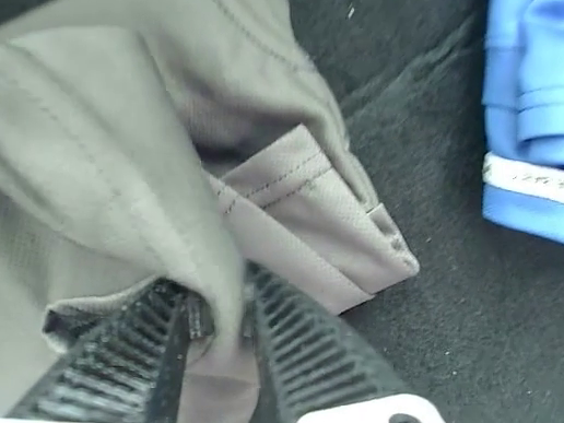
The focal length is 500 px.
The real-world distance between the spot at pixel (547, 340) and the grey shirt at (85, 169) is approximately 7 inches.
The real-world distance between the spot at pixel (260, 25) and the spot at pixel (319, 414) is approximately 5 inches.
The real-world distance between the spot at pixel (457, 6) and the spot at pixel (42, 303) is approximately 7 inches.
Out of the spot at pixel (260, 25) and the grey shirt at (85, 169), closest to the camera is the grey shirt at (85, 169).
